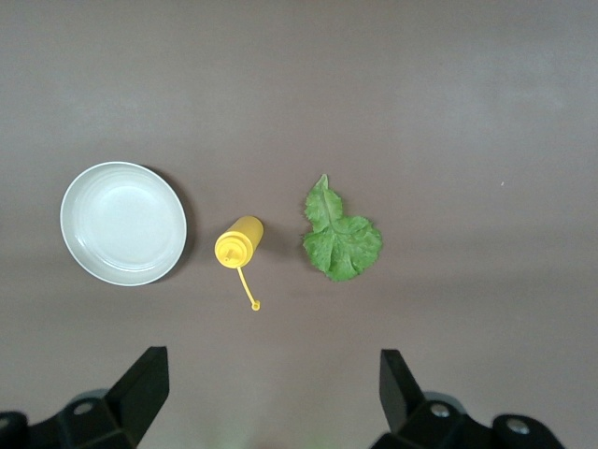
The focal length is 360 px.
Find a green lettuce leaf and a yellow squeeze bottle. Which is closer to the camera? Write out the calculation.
Green lettuce leaf: pixel (343, 243), depth: about 57.5 cm
Yellow squeeze bottle: pixel (235, 247), depth: about 43.6 cm
Compare the depths: 43.6 < 57.5
Closer: yellow squeeze bottle
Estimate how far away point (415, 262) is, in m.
0.595
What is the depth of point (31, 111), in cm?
55.4
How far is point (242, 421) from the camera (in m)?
0.655
